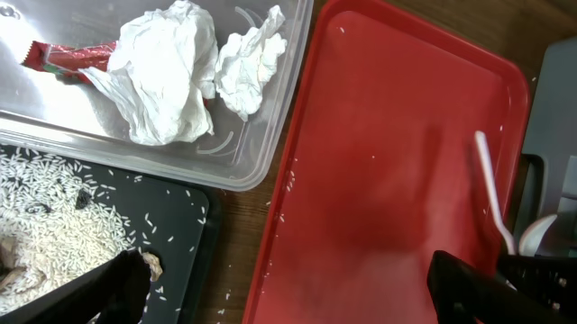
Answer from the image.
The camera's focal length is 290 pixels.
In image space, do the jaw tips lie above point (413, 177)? no
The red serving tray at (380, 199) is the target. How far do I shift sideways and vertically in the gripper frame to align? 4.0 inches to the right, then 4.3 inches down
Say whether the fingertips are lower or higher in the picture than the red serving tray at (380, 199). lower
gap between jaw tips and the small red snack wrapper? 9.7 inches
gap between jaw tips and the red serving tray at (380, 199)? 10.1 inches
